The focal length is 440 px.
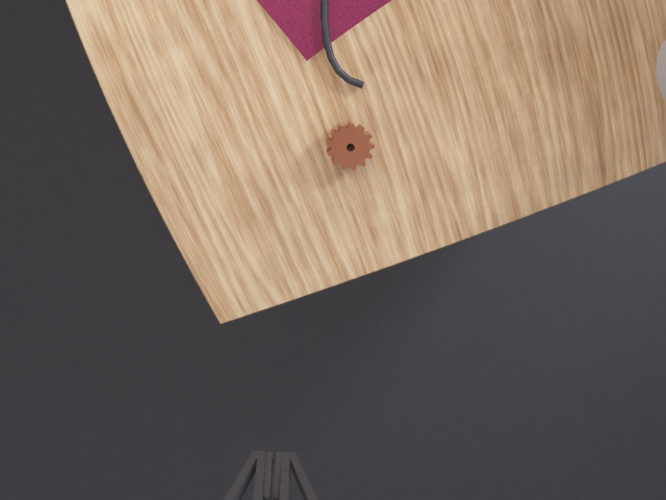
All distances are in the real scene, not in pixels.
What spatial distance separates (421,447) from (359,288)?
28.31 inches

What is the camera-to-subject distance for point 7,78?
0.881 meters

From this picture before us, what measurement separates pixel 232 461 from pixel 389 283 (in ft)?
2.985

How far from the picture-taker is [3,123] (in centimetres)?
92.9

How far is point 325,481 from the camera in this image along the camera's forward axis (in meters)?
1.511

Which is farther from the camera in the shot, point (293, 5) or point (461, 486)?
point (461, 486)

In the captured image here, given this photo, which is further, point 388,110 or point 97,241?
point 97,241

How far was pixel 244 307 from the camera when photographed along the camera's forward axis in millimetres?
467

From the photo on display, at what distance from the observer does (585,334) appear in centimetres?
128.5

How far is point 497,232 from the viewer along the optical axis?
3.682 ft

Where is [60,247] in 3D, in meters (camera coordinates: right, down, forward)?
(-0.782, -0.008, 1.086)

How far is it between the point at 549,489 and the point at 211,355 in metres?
1.649

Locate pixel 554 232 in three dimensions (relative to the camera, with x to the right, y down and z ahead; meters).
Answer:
(0.628, -0.048, 1.129)

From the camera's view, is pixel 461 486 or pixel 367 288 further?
pixel 461 486

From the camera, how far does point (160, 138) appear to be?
389 mm

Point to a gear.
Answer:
(351, 152)

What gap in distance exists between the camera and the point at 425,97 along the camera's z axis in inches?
15.15

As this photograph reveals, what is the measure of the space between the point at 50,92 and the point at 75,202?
12.16 inches
